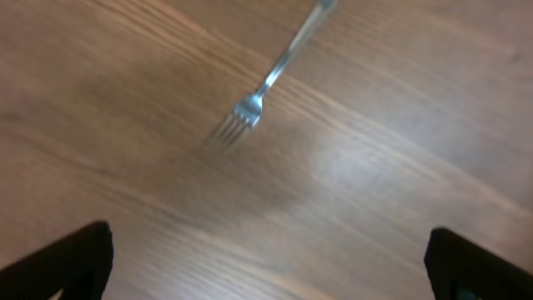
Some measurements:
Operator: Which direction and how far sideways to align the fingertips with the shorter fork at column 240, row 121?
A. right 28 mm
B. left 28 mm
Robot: B. left 28 mm
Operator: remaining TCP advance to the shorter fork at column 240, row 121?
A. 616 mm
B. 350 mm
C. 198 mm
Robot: C. 198 mm
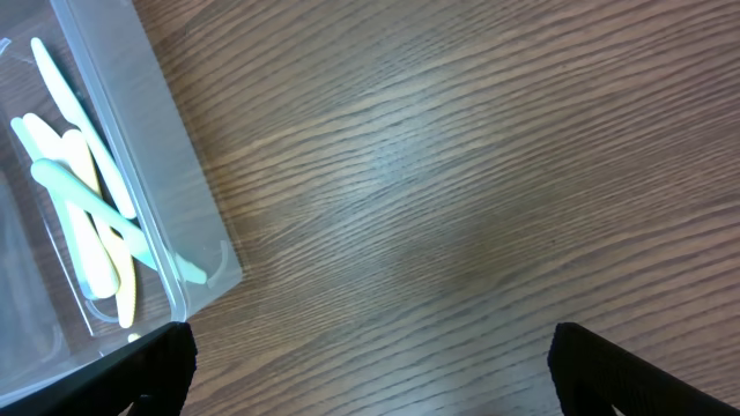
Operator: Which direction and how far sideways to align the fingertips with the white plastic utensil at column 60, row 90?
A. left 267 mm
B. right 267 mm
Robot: A. left 267 mm
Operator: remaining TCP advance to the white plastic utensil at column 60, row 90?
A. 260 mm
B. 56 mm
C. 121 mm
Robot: A. 260 mm
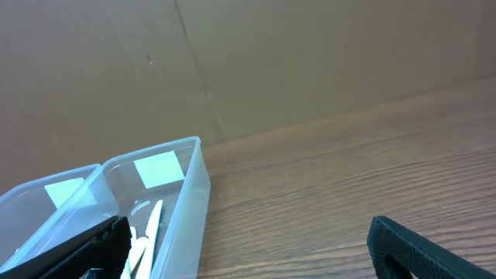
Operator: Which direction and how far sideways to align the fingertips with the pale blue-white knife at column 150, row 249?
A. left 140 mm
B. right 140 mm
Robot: A. left 140 mm
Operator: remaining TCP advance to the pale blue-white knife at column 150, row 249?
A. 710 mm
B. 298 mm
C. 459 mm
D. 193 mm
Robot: D. 193 mm
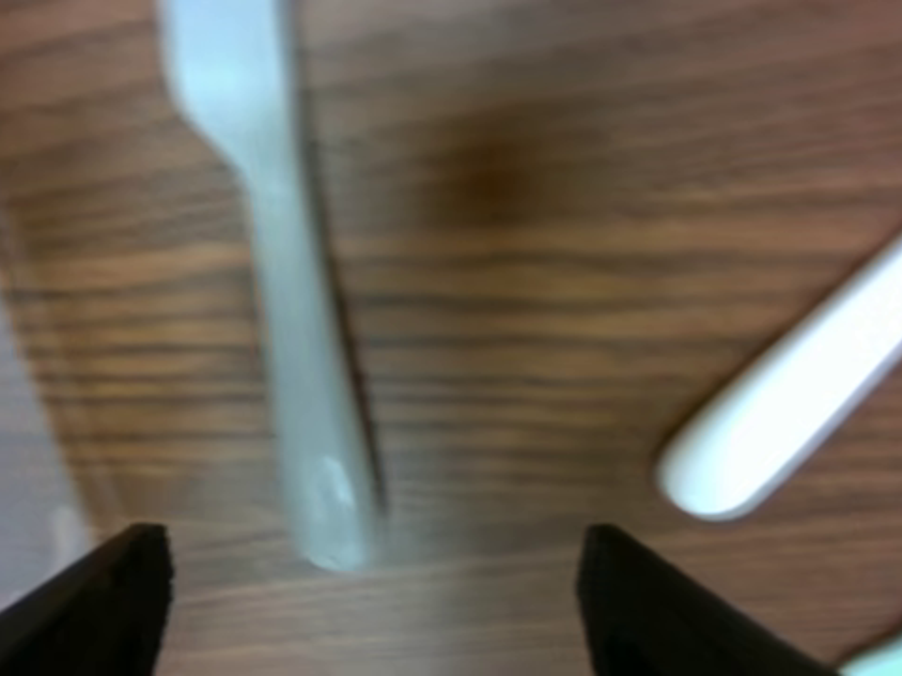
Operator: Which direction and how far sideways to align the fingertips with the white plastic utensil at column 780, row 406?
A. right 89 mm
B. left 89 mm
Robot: A. right 89 mm
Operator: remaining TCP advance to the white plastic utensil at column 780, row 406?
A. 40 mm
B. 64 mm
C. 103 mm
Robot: A. 40 mm
